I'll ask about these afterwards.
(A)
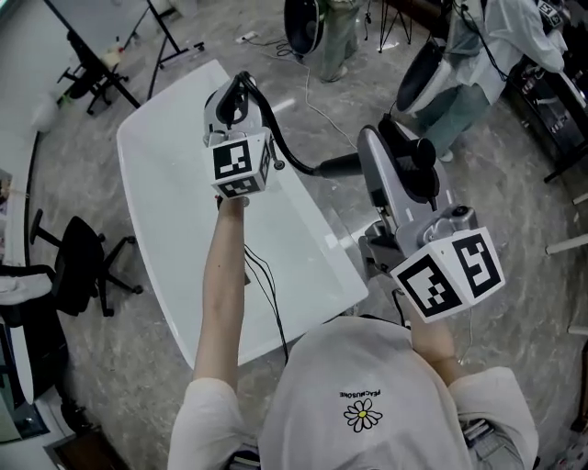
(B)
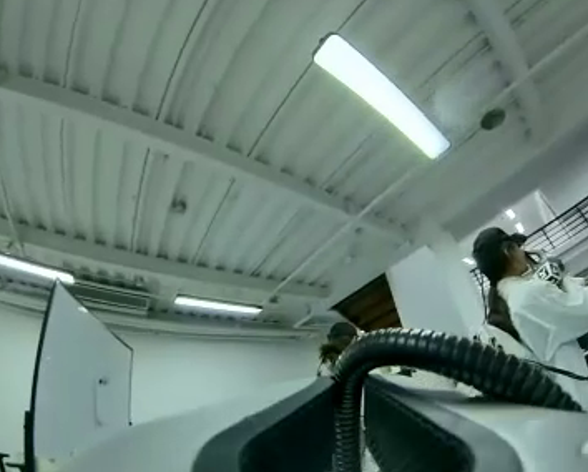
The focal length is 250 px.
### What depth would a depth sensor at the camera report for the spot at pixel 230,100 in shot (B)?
167 centimetres.

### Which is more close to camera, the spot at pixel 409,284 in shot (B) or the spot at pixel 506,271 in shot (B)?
The spot at pixel 506,271 in shot (B).

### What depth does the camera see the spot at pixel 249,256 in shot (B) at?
315 centimetres.

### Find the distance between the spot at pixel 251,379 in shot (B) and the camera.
400 centimetres.

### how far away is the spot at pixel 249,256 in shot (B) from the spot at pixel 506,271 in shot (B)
274 centimetres.

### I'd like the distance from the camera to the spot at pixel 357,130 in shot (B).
192 centimetres.

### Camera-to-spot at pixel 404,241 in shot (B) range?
286 centimetres.

